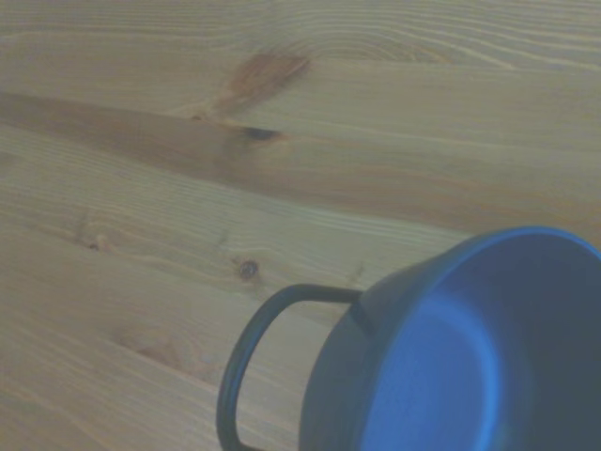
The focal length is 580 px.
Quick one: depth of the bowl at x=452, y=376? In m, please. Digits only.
0.213
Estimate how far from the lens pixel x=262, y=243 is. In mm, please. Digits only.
305
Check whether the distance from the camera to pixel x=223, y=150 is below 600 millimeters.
Yes.
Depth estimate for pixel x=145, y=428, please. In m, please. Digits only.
0.301
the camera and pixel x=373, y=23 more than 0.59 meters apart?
No.
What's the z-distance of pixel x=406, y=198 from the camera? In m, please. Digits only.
0.278
